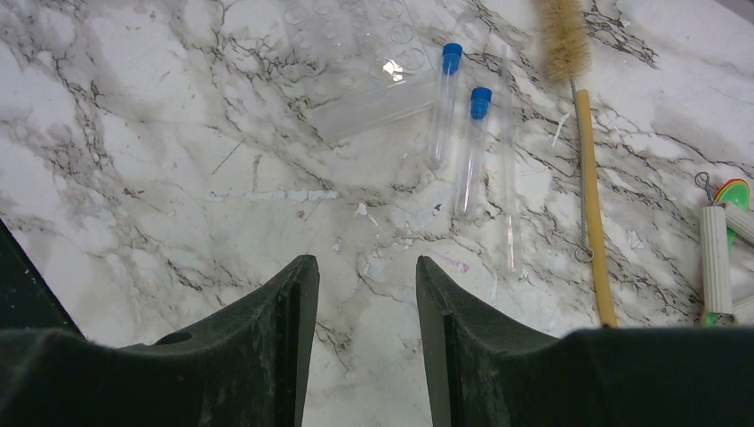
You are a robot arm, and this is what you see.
> Scanning the image column by column from left to right, which do you reach first, the white cylinder at x=716, y=262 or the tube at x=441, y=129?
The tube
> Of the gripper's right or left sides in the wrist camera view, which one lacks the tube?
Left
